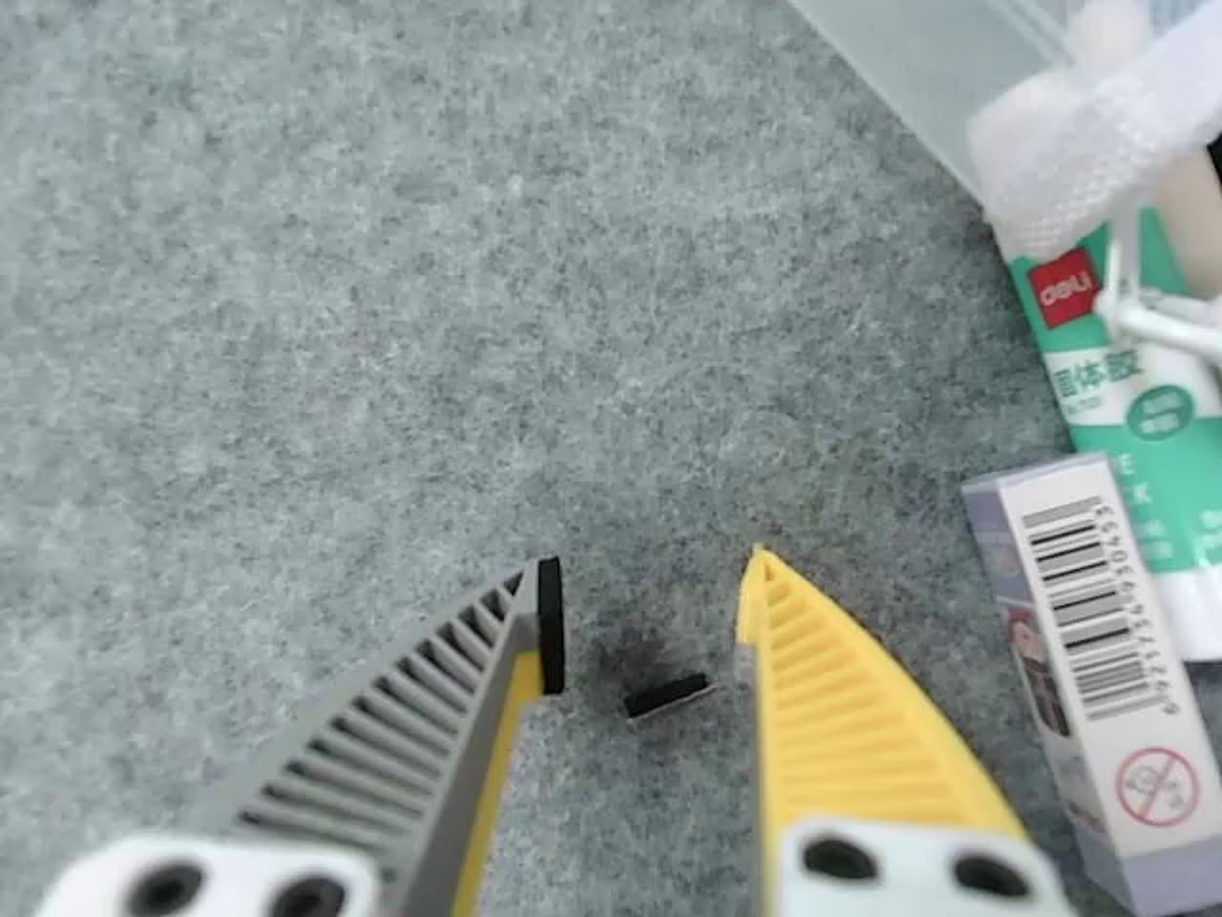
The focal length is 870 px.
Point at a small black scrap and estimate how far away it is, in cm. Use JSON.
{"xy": [667, 698], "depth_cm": 13.2}
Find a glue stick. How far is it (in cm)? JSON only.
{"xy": [1117, 373], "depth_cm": 11.8}
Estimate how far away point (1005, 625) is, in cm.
13.1
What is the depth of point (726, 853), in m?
0.132
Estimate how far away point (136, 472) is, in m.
0.143
